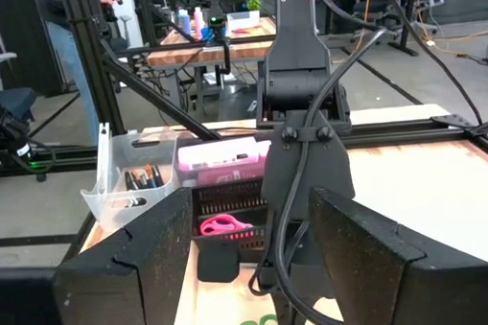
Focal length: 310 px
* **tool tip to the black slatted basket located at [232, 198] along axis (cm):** 35.1
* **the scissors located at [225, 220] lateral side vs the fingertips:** left
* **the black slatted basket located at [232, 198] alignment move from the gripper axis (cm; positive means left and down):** (0.3, 19.6)
